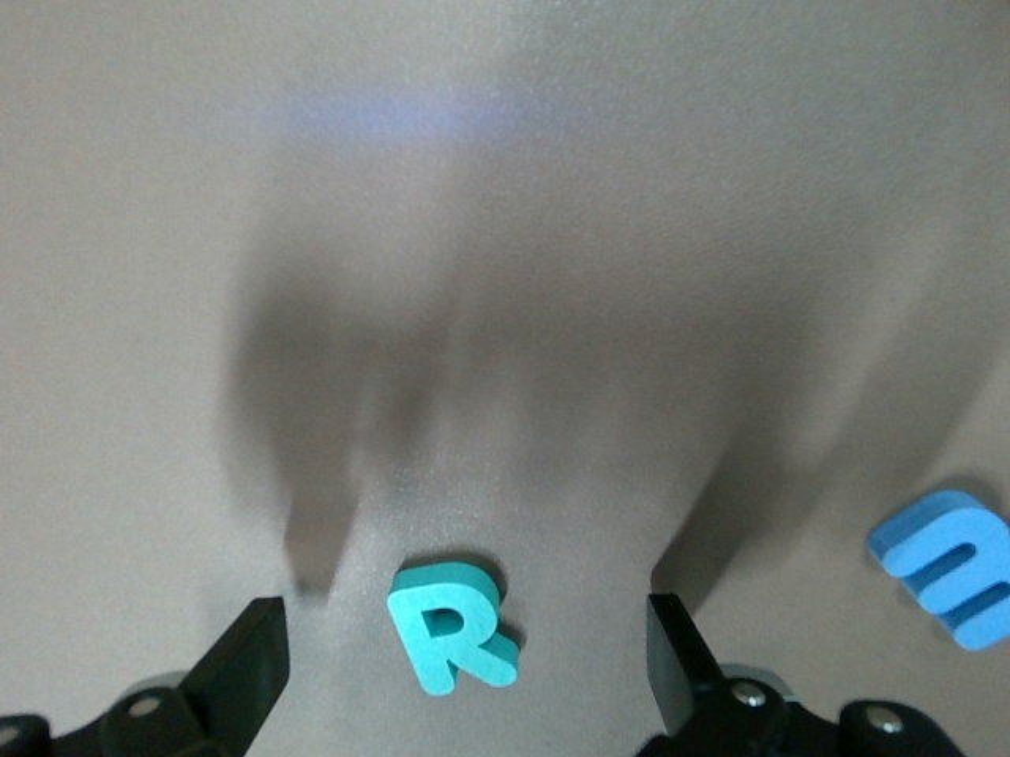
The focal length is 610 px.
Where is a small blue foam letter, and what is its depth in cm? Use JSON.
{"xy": [444, 606], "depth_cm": 14.0}
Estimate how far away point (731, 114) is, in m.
0.11
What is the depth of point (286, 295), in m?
0.13
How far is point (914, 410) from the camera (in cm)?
12.6
